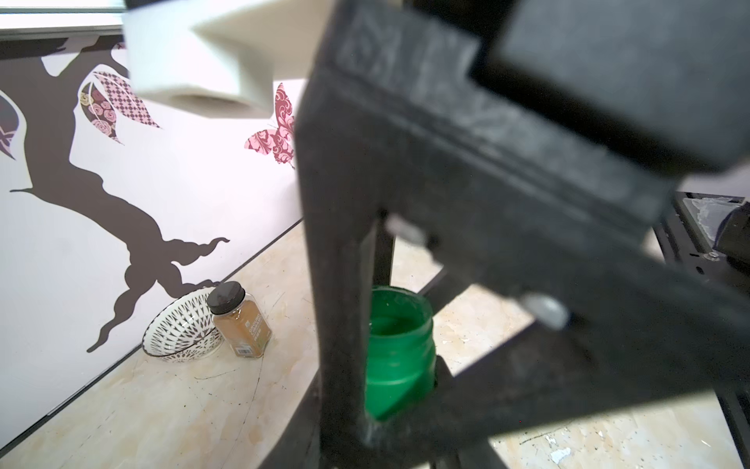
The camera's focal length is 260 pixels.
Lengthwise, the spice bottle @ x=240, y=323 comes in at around 11 centimetres.
